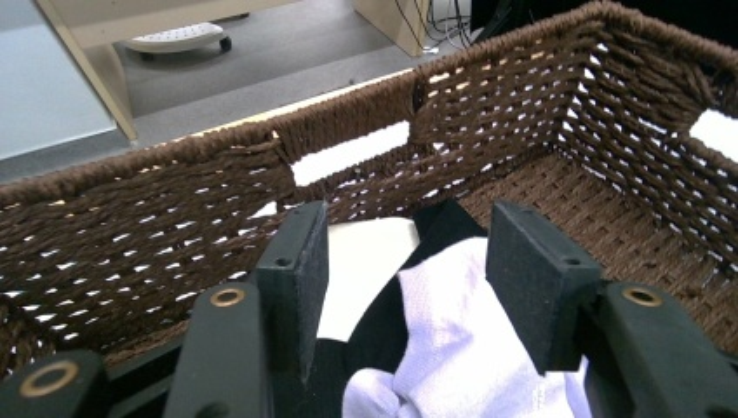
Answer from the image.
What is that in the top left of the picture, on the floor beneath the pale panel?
A white base with dark caster wheels

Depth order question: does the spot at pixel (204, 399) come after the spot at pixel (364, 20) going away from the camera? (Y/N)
N

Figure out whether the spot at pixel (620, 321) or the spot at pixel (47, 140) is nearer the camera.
The spot at pixel (620, 321) is closest.

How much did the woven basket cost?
I can't tell its price from the photo.

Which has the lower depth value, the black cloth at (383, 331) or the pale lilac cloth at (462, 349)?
The pale lilac cloth is nearer.

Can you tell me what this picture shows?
A dark gripper reaches into a brown woven basket holding pale lilac, black and white items, with a grey floor and pale furniture beyond it.

